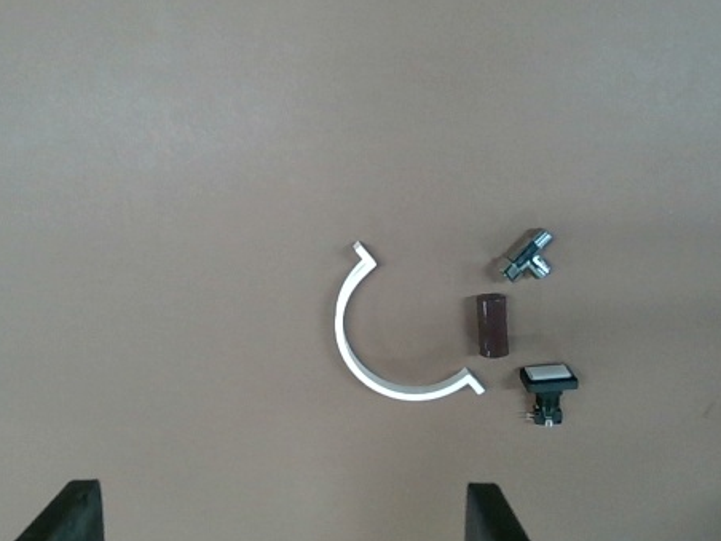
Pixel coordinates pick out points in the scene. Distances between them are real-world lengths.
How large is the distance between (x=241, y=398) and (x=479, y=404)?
25.4 cm

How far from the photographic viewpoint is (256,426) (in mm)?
662

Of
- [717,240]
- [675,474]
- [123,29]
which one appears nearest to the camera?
[123,29]

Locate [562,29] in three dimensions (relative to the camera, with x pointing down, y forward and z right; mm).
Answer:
(-227, 598, 189)

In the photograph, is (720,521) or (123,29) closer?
(123,29)

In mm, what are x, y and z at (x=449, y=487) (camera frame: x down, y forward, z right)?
(238, 677, 96)

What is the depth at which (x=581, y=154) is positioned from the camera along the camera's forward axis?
2.028 feet

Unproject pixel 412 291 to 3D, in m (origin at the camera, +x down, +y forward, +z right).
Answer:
(0.022, 0.639, 0.052)

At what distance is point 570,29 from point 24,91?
533 millimetres

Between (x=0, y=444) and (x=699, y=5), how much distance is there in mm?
844

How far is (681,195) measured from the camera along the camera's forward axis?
0.627m

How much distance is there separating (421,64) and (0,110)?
42.1cm

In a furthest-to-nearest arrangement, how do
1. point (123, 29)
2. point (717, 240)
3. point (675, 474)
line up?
point (675, 474), point (717, 240), point (123, 29)

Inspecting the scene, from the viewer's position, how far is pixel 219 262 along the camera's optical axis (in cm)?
63.0

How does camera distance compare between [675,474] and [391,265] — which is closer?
[391,265]

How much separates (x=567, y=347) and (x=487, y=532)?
556 mm

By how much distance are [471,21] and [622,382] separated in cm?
39.6

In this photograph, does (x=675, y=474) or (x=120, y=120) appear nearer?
(x=120, y=120)

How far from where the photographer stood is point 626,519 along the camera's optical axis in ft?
2.255

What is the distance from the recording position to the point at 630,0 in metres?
0.595

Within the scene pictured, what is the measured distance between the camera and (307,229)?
626mm

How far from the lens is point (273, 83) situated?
601mm

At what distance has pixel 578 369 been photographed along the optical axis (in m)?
0.656
